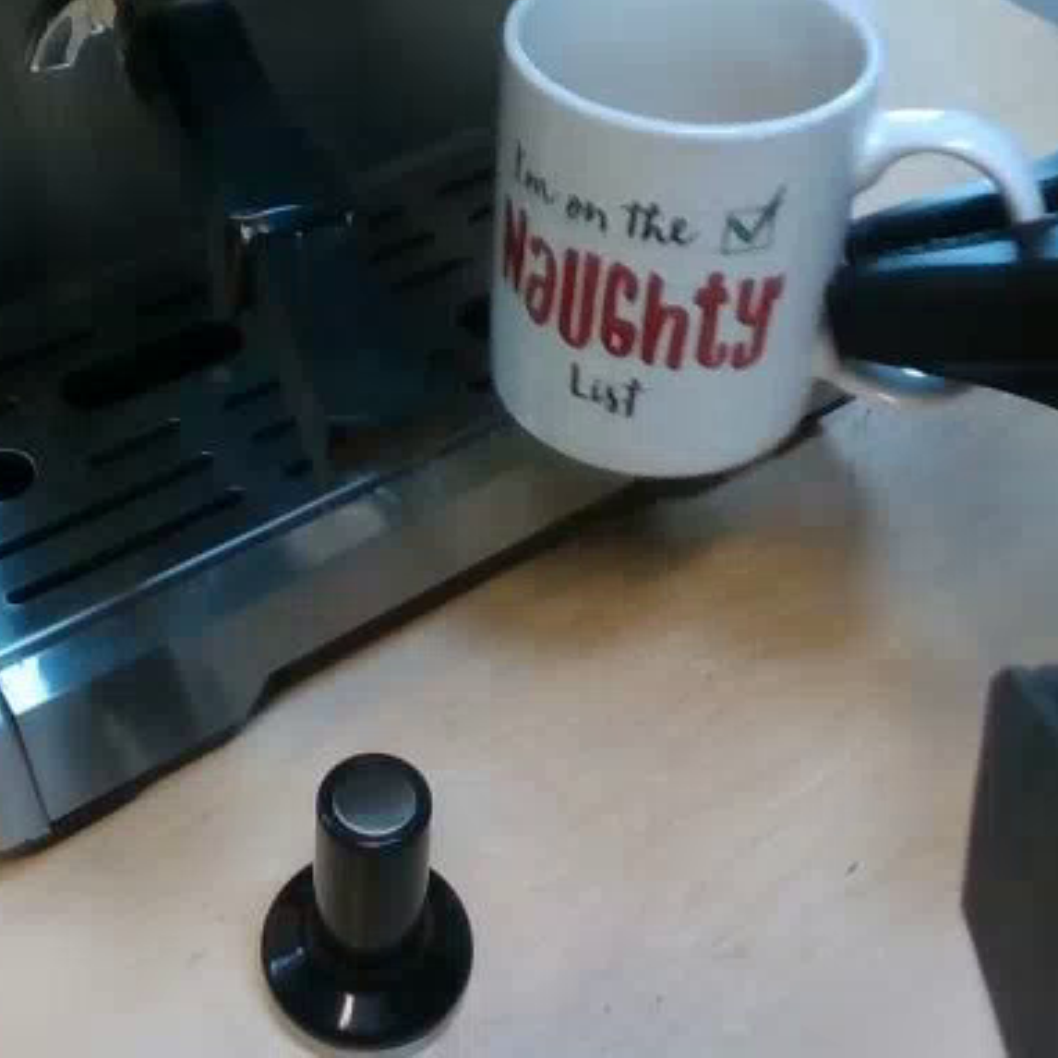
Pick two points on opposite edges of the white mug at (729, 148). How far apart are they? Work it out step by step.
True size ≈ 11.2 cm
Edge pixels: (493, 355), (869, 27)
Apparent size = √((869 - 493)² + (355 - 27)²) = 499 px
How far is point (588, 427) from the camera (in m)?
0.39
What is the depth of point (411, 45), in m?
0.51
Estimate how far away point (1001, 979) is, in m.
0.12
